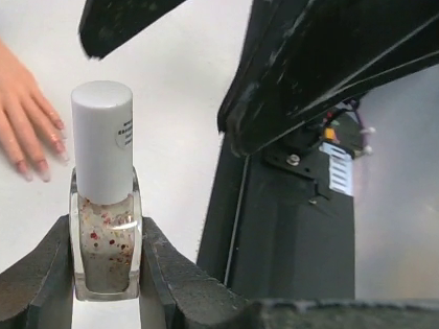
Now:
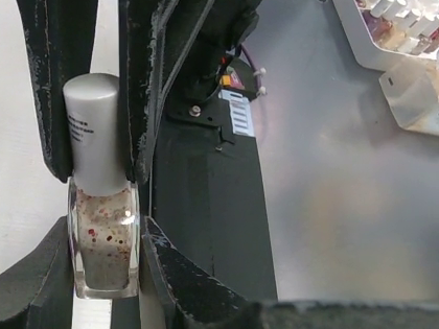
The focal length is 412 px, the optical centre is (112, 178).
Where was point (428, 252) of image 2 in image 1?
out of view
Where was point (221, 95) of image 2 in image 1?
[322, 148]
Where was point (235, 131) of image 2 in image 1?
[332, 186]
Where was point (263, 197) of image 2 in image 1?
[353, 261]
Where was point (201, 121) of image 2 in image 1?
[297, 171]
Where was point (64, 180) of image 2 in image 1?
moved
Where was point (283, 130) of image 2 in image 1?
[385, 194]
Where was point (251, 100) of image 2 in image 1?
[354, 158]
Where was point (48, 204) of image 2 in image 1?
hidden
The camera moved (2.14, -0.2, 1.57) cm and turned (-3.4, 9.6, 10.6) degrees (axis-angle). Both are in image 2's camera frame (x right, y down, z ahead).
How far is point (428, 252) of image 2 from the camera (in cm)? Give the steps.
Same point in image 1: out of view, so can't triangulate
Estimated depth: about 48.4 cm
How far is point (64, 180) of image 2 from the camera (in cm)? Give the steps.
Same point in image 1: it moved, so can't triangulate
Estimated depth: about 11.5 cm
